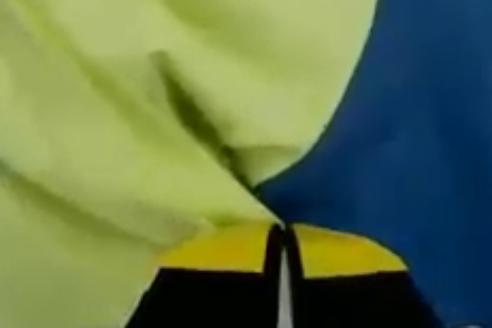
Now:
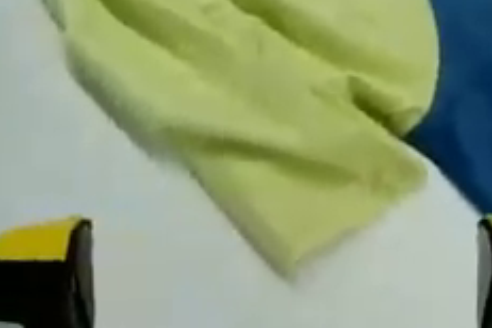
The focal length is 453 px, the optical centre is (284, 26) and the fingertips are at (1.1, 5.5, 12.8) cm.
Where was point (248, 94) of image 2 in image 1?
[11, 67]
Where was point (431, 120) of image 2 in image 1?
[311, 168]
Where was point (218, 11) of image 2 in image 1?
out of view
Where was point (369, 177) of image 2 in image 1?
[157, 243]
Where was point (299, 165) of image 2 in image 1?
[49, 201]
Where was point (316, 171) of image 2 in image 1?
[74, 217]
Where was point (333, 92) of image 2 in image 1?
[132, 85]
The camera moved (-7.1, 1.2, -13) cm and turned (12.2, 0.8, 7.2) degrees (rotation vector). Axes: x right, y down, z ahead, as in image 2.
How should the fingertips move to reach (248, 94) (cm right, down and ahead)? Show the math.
Same point in image 1: (11, 67)
Lens distortion: too large to triangulate
Estimated depth ≈ 26.6 cm
Right of the camera = (x - centre x) · depth / focal length = (248 - 284) · 26.6 / 453 = -2.1 cm
Down from the camera = (y - centre y) · depth / focal length = (94 - 26) · 26.6 / 453 = 4.0 cm
From the fingertips = (right, down, depth) - fingertips = (-2.1, 4.0, 26.6) - (1.1, 5.5, 12.8) = (-3.2, -1.5, 13.8) cm
Between the fingers? no
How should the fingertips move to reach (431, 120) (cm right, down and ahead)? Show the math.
Same point in image 1: (311, 168)
Lens distortion: small
Corrected for the turn = (311, 168) rotated by (-12.2, -0.8, -7.2) degrees = (333, 278)
Parallax in y = 278 - 120 = 158 px
Pixels from centre = 278 - 26 = 252 px
Depth = (focal length · move down - pixels from centre · move ahead) / parallax = (453 · 1.2 - 252 · (-13)) / 158 = (543.6 - (-3276)) / 158 = 3819.6 / 158 = 24.2 cm
Right of the camera ≈ 8.3 cm
Down from the camera ≈ 5.3 cm
From the fingertips = (right, down, depth) - fingertips = (8.3, 5.3, 24.2) - (1.1, 5.5, 12.8) = (7.2, -0.2, 11.4) cm
Between the fingers? no
